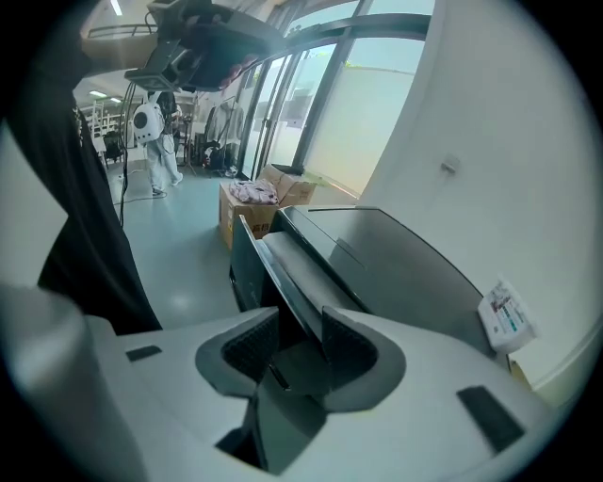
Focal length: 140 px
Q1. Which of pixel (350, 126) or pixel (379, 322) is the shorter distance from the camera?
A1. pixel (379, 322)

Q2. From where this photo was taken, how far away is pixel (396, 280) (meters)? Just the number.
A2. 0.154

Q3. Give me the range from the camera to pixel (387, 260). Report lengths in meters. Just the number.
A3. 0.182

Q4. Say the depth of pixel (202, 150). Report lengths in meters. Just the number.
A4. 2.201

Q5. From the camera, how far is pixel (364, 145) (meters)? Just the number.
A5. 1.022

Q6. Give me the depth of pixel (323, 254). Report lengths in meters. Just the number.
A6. 0.149

